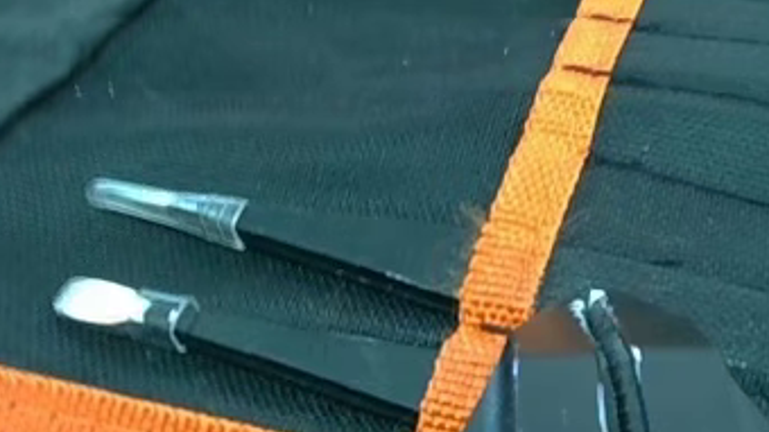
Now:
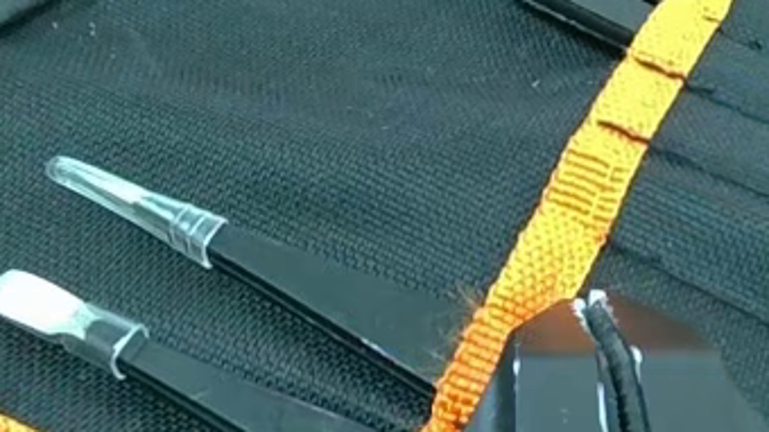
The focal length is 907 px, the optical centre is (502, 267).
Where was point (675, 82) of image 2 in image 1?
[624, 25]
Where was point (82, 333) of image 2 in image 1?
[142, 318]
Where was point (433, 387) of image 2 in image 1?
[455, 299]
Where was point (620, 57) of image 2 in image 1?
[573, 16]
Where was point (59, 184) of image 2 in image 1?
[102, 208]
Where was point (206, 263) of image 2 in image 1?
[239, 245]
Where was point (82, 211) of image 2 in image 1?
[125, 224]
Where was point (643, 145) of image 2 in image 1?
[606, 77]
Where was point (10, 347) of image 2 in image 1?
[83, 343]
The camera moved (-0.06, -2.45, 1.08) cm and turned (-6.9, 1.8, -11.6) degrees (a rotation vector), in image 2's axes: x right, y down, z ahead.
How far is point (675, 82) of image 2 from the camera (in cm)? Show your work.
Match in image 1: (624, 25)
Lens distortion: small
With the camera's turn undone = (624, 25) rotated by (6.9, -1.8, 11.6) degrees = (658, -66)
Shift in y = -66 - 82 = -148 px
Pixels from centre = -66 - 267 = -333 px
Depth = (focal length × move down - pixels from centre × move ahead) / shift = (907 × (-2.45) - (-333) × 1.08) / (-148) = (-2222.15 - (-359.64)) / (-148) = -1862.51 / (-148) = 12.6 cm
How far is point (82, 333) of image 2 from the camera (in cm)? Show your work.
Match in image 1: (142, 318)
Lens distortion: small
With the camera's turn undone = (142, 318) rotated by (6.9, -1.8, 11.6) degrees = (115, 132)
Shift in y = 132 - 333 = -201 px
Pixels from centre = 132 - 267 = -135 px
Depth = (focal length × move down - pixels from centre × move ahead) / shift = (907 × (-2.45) - (-135) × 1.08) / (-201) = (-2222.15 - (-145.8)) / (-201) = -2076.35 / (-201) = 10.3 cm
